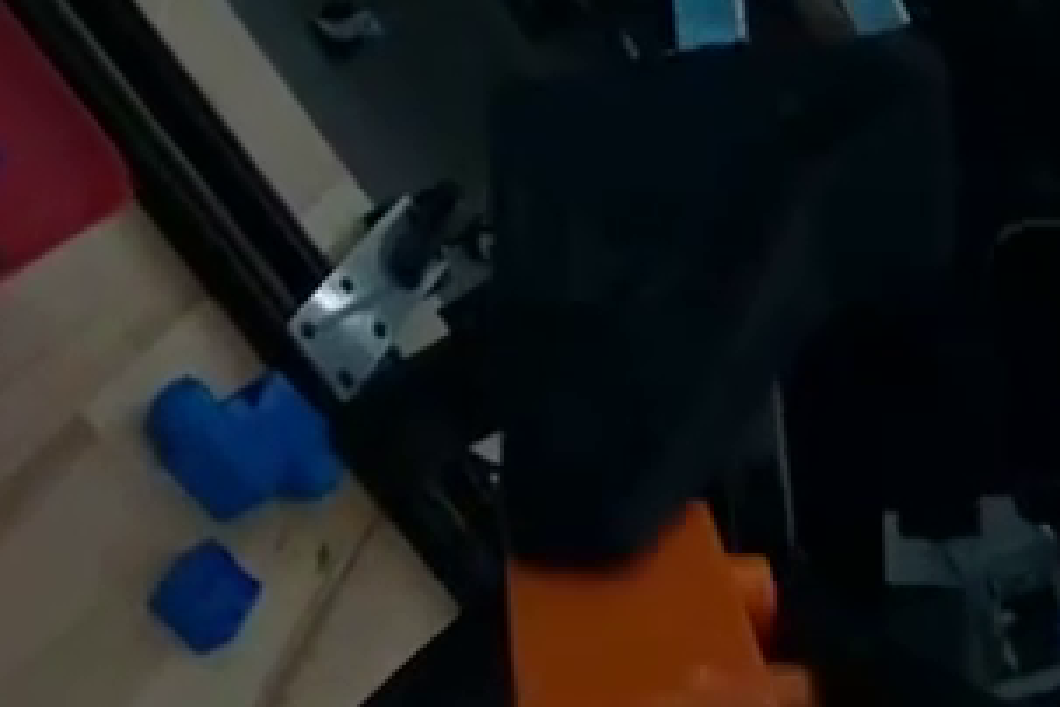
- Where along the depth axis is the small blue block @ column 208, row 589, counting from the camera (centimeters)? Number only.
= 44.8
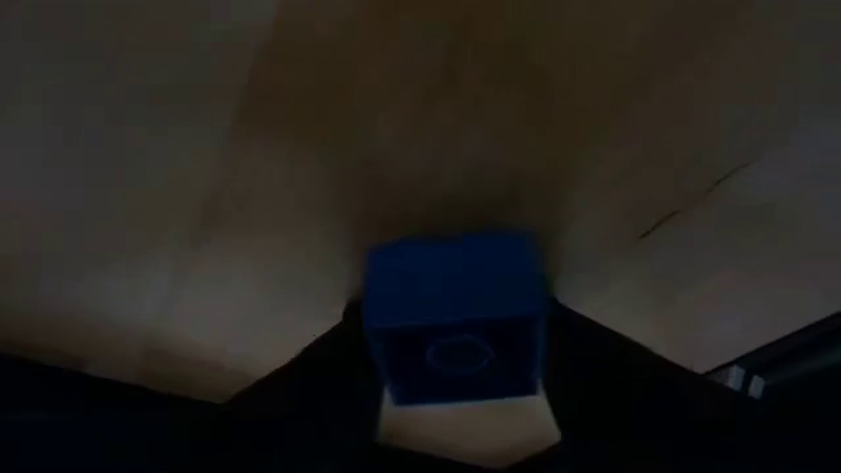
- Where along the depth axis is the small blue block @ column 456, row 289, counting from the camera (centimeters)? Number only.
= 7.8
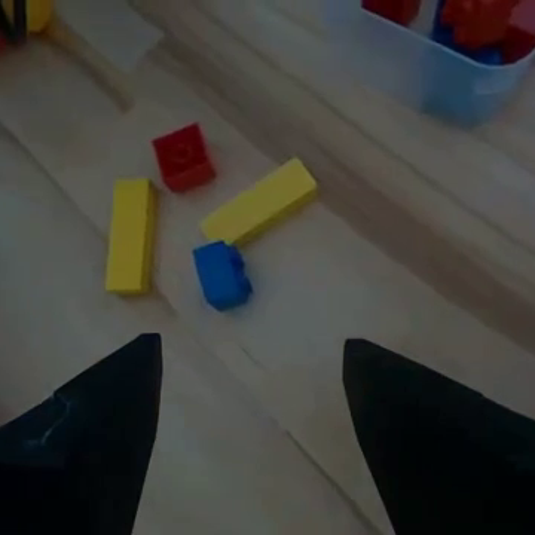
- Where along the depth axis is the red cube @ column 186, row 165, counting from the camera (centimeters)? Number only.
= 30.3
